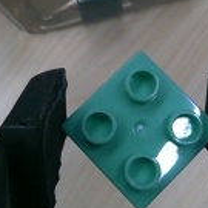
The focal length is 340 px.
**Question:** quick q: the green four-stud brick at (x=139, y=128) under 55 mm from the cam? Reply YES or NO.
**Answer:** NO

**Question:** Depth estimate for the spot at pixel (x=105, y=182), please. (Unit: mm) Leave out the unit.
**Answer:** 227

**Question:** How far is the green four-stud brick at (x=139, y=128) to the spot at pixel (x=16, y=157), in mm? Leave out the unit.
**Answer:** 33

